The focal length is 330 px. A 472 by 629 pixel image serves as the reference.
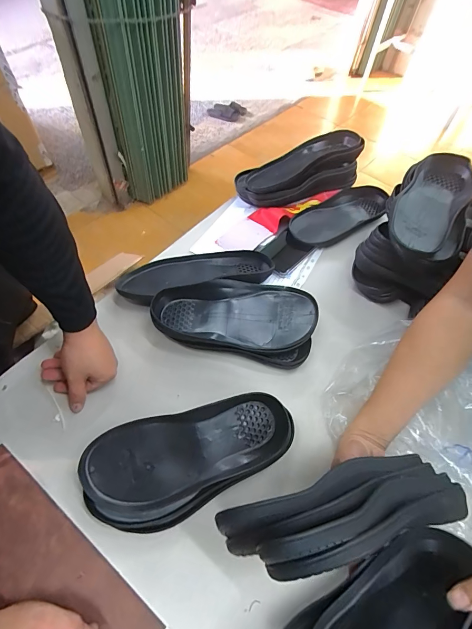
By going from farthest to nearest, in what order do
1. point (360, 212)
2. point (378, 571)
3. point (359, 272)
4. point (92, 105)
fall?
point (92, 105), point (360, 212), point (359, 272), point (378, 571)

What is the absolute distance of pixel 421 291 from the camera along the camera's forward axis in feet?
1.76

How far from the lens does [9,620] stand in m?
0.32

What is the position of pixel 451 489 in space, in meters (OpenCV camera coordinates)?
(0.236, 0.192, 0.366)

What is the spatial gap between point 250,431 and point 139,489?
6.10 inches

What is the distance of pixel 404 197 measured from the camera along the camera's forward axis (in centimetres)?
51.1

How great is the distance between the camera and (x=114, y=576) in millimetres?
386

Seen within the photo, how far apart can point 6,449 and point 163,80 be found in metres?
1.38

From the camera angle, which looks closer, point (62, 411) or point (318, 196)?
point (62, 411)

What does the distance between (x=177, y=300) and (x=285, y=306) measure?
0.18 meters

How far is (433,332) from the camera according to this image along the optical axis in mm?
428

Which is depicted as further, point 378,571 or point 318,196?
point 318,196

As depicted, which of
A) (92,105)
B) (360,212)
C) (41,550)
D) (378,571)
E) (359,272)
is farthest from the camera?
(92,105)

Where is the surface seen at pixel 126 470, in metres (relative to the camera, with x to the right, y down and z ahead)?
(-0.137, 0.194, 0.417)

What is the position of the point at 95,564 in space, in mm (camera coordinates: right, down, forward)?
(-164, 292, 390)

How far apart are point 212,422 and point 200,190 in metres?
1.53

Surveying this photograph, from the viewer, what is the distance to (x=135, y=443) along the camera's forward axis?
426 mm

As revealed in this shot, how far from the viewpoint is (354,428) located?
462mm

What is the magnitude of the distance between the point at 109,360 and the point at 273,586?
0.35m

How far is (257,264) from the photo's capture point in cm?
63.2

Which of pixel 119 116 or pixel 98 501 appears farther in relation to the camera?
pixel 119 116

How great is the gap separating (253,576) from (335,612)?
0.10 metres

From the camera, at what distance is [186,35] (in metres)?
1.22
